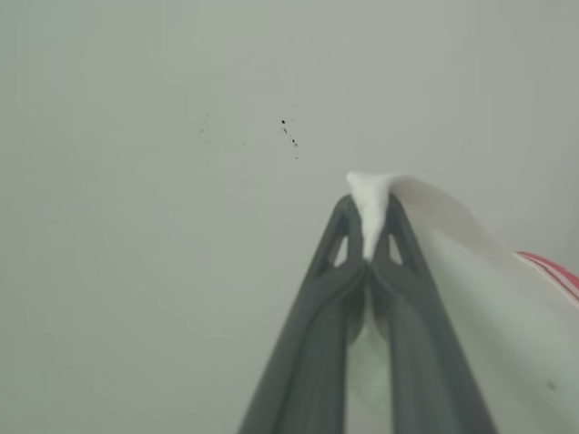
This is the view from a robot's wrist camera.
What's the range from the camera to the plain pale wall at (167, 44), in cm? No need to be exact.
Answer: About 54 centimetres from the camera.
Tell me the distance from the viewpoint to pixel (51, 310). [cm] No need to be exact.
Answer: I'd say 56 centimetres.
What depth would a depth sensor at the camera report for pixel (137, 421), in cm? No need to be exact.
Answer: It's about 57 centimetres away.
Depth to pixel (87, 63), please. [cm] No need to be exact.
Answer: Depth: 54 centimetres.
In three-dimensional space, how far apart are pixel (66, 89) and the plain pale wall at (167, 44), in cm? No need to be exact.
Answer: Roughly 12 centimetres.
